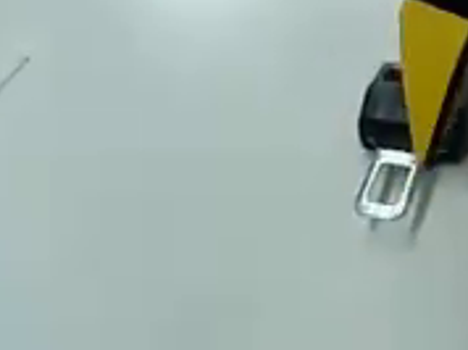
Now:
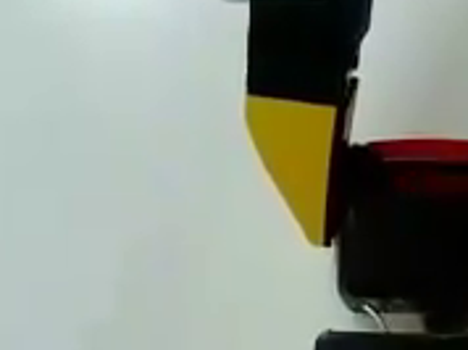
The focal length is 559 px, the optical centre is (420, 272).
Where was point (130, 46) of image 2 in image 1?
[178, 114]
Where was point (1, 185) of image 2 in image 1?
[58, 211]
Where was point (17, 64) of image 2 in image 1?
[84, 107]
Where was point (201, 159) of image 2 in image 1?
[217, 225]
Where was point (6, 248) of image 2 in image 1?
[55, 264]
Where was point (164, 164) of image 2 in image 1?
[188, 224]
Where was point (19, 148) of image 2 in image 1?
[77, 184]
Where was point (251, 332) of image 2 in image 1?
out of view
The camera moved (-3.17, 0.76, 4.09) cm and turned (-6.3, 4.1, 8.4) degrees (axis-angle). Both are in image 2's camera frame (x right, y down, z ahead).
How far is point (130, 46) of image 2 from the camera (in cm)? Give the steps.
Match in image 1: (178, 114)
Lens distortion: too large to triangulate
Depth by eye: about 19.8 cm
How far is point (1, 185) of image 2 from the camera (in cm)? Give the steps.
Match in image 1: (58, 211)
Lens distortion: too large to triangulate
Depth by eye: about 17.2 cm
